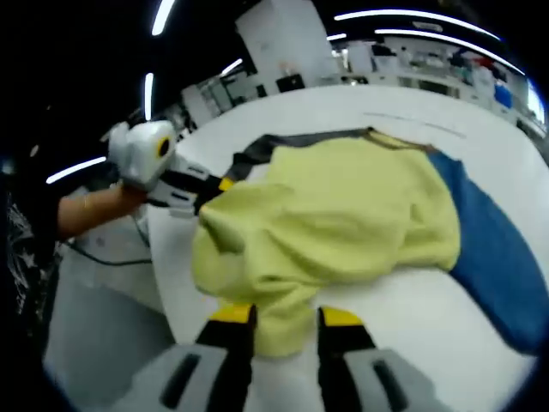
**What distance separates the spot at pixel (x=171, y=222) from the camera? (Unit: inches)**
12.1 inches

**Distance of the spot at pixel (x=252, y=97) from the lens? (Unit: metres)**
4.594 metres

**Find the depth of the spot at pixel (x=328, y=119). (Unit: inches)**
15.9 inches

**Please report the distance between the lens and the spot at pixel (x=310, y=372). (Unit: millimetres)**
92 millimetres

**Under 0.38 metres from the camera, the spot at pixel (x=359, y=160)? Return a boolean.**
true

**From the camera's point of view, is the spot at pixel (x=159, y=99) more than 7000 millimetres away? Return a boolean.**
false

